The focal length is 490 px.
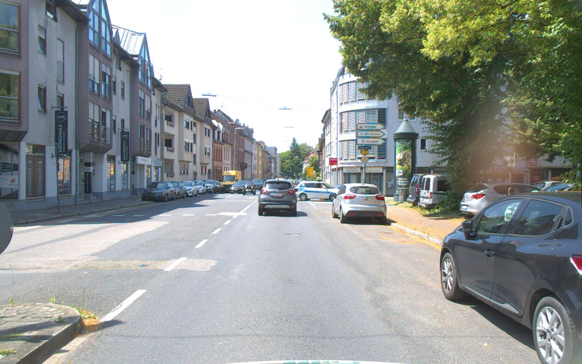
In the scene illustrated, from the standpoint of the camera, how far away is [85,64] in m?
29.3

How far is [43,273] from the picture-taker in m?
8.06

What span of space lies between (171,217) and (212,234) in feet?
25.0

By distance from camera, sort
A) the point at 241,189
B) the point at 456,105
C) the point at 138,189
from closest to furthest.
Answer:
the point at 456,105
the point at 138,189
the point at 241,189

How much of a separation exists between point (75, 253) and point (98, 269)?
2.37 meters

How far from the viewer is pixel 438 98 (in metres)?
23.0

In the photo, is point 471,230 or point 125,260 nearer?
point 471,230

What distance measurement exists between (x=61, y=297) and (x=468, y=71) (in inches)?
713

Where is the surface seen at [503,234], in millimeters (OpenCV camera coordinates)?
(2254, 568, 5306)

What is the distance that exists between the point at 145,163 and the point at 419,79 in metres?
30.1

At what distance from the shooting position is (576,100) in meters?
12.5

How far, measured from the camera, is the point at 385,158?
47.4m

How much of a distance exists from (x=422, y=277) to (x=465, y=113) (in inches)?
515

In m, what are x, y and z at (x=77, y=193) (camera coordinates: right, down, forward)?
(-12.94, 0.82, 29.00)

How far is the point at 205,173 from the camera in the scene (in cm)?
7631

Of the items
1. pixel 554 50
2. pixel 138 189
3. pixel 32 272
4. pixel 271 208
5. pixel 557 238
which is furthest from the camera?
pixel 138 189

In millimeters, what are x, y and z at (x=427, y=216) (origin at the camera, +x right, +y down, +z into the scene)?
(5484, 1469, 20385)

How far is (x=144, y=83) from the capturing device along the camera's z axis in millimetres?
43433

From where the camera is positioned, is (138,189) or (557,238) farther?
(138,189)

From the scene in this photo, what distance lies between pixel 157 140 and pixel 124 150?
14181 millimetres

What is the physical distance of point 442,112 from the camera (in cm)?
1921

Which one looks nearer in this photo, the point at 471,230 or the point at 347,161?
the point at 471,230

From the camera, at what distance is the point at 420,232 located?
47.7ft
